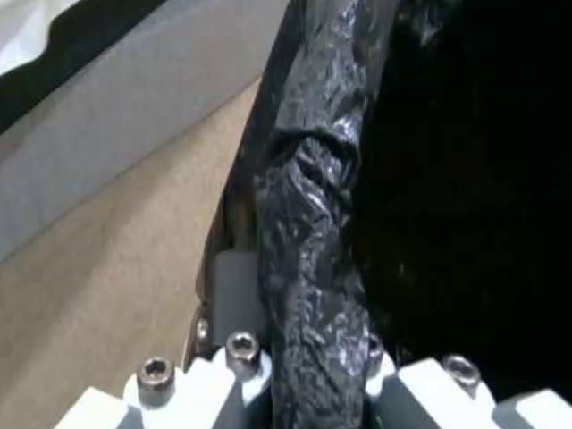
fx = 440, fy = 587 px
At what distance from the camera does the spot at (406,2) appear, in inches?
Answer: 5.8
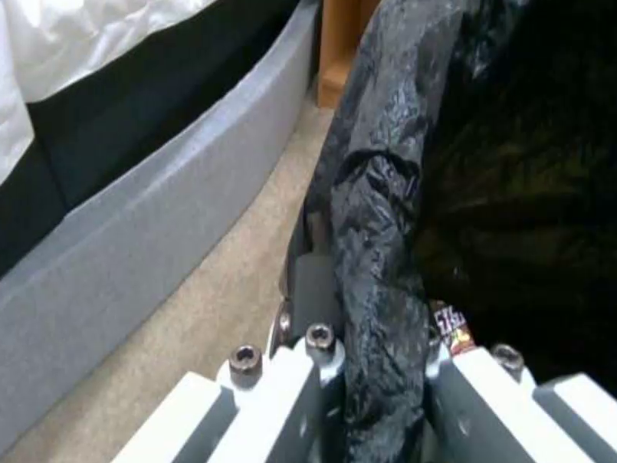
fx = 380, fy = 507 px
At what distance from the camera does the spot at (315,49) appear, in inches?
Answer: 38.4
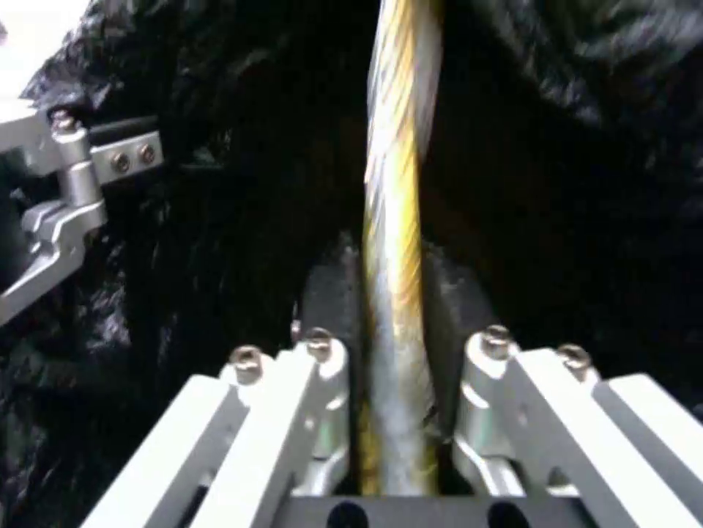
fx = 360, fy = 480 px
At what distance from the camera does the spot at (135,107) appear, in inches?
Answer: 5.4
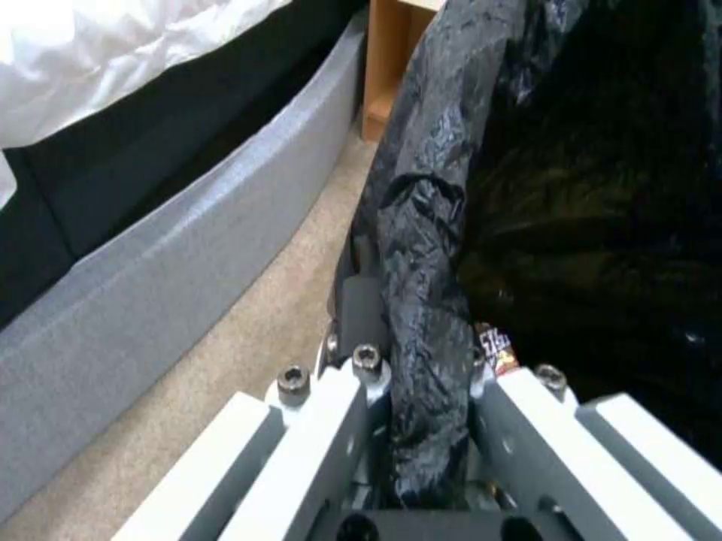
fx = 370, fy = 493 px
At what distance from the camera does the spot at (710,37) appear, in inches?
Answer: 5.6
